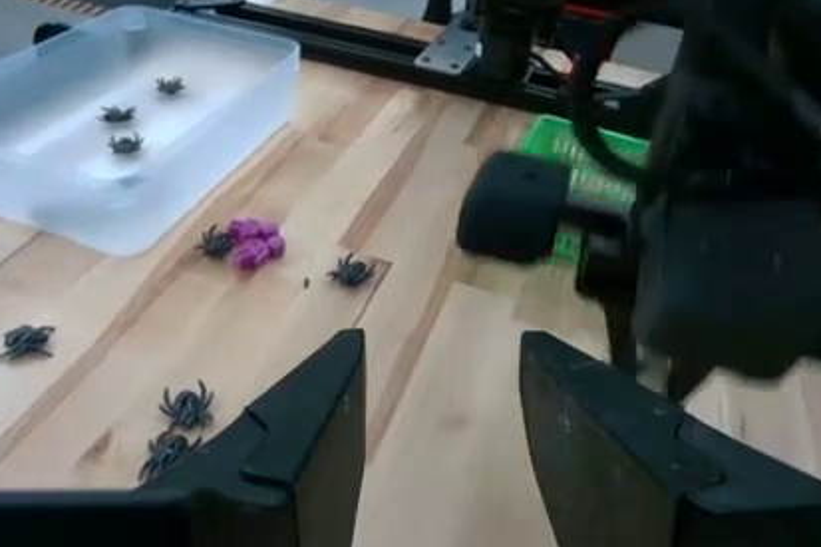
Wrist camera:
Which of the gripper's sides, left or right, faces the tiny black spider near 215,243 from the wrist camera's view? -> left
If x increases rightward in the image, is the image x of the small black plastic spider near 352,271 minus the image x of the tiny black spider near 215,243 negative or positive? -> positive
